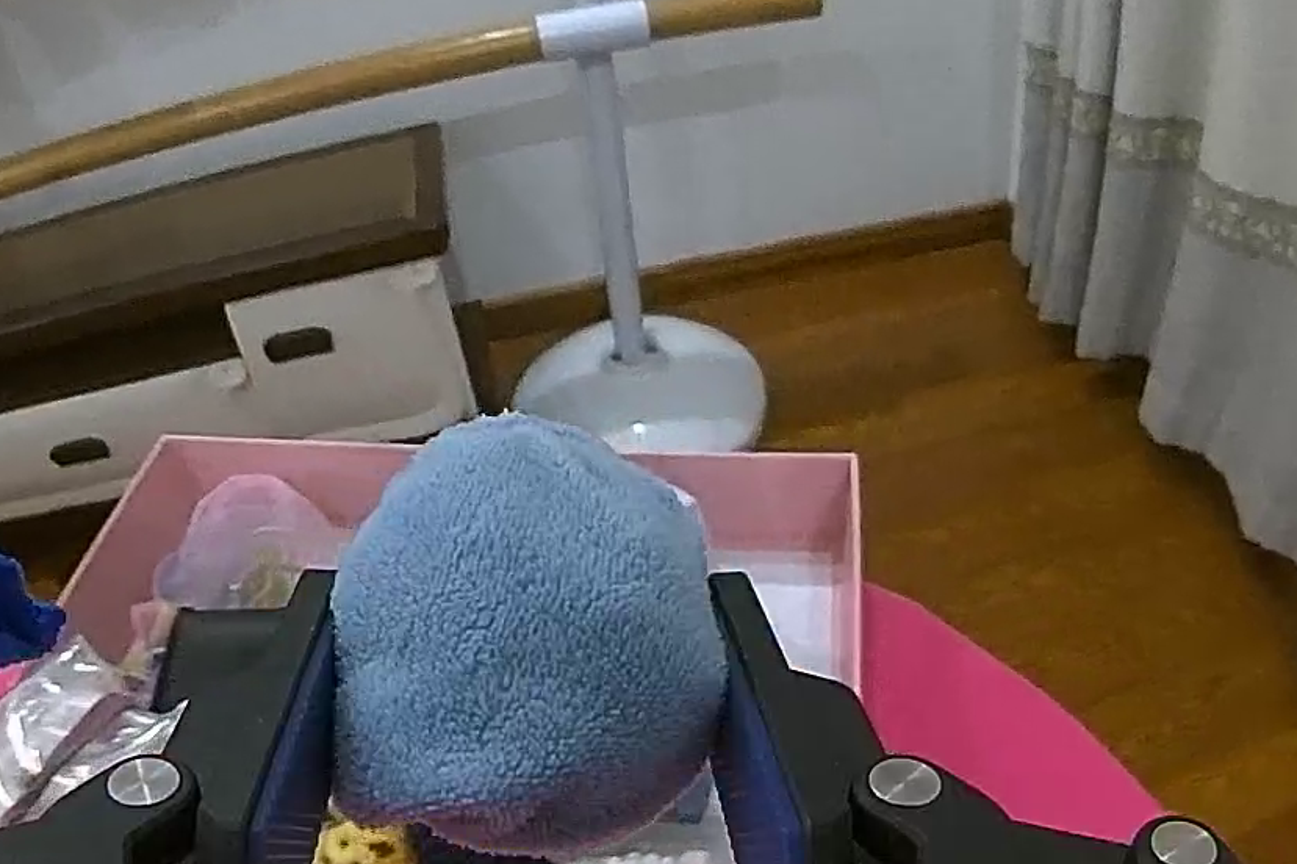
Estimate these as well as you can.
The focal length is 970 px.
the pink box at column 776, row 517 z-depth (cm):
34.8
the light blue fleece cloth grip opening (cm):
4.2
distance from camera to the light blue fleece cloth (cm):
9.3
